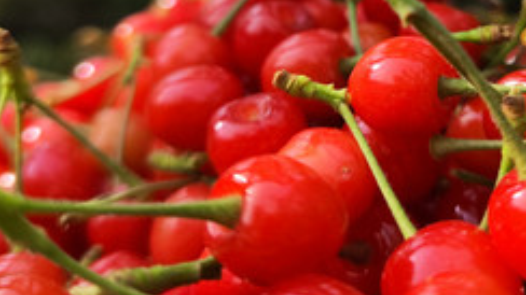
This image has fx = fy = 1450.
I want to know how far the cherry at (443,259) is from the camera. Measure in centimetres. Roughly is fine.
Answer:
19 cm
